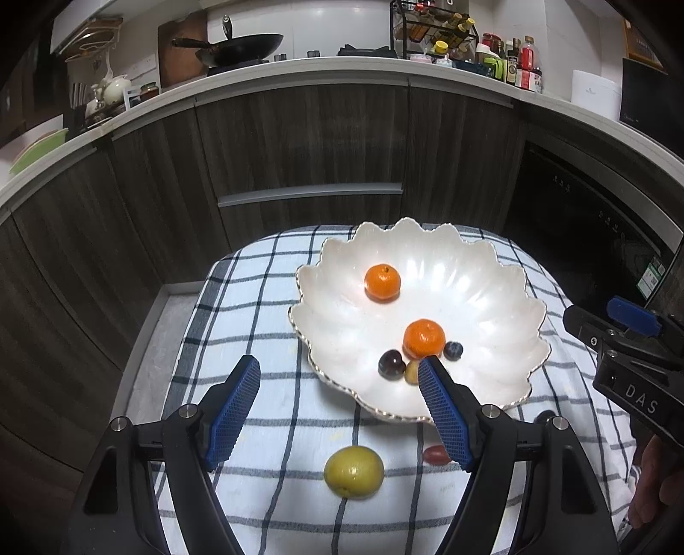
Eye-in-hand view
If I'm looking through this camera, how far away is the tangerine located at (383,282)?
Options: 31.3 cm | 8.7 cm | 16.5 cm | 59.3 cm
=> 31.3 cm
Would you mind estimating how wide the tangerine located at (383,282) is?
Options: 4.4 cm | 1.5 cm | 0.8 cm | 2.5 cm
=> 4.4 cm
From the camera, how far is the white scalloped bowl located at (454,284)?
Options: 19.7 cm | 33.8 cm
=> 33.8 cm
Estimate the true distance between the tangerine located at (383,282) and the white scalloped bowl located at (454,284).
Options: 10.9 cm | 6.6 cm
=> 10.9 cm
